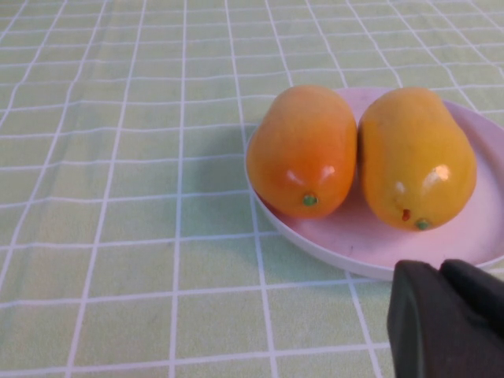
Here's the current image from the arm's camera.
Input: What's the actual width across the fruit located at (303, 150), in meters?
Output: 0.065 m.
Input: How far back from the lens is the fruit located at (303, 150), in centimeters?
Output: 25.6 cm.
